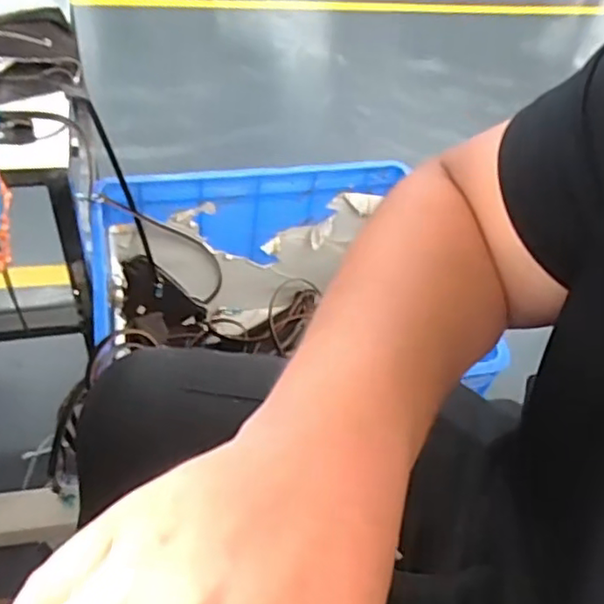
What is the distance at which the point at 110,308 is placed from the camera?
36.33 inches

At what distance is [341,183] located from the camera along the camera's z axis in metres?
1.234

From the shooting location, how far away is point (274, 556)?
191 mm

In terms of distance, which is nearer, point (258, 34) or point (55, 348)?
point (55, 348)

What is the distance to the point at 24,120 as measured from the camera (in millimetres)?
797

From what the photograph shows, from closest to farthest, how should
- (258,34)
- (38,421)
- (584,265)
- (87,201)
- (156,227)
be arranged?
1. (584,265)
2. (87,201)
3. (156,227)
4. (38,421)
5. (258,34)

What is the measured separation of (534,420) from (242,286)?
1.074 meters

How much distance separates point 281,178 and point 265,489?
1.027 metres

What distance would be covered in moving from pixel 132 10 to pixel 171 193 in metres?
1.732

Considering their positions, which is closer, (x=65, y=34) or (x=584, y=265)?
(x=584, y=265)

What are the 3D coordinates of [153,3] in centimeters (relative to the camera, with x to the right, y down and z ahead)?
(-59.4, -119.1, 244.2)

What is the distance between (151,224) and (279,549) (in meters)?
1.027

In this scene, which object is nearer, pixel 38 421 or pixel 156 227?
pixel 156 227

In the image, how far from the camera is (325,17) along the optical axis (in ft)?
8.423

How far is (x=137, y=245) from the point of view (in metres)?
1.205

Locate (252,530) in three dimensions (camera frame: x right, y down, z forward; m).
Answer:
(-0.016, 0.072, 0.196)

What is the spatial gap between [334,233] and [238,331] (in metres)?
0.293

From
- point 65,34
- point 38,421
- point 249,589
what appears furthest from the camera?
point 38,421

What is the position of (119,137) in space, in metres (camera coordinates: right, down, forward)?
(-0.534, -0.481, 1.791)

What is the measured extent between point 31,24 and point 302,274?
73.0 cm

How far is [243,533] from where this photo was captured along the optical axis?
0.195m

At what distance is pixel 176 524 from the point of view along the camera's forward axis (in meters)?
0.197

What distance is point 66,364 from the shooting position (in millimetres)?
1319
